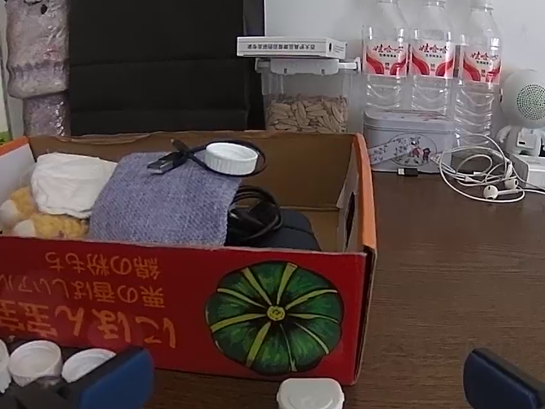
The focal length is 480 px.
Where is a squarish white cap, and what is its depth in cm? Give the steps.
Location: (311, 406)
Edges: (277, 406), (343, 406)
Size in pixels = 343 − 277 = 66 px
Physical size ≈ 2.7 cm
Distance = focal length × physical size / size in pixels = 480 × 2.7 / 66 = 19.6 cm
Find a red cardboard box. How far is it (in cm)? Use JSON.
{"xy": [50, 282], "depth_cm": 20.2}
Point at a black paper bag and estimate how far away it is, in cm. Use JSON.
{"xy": [164, 17], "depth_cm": 52.0}
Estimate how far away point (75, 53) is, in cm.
54.9
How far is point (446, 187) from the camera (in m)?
0.49
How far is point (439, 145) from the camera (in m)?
0.53
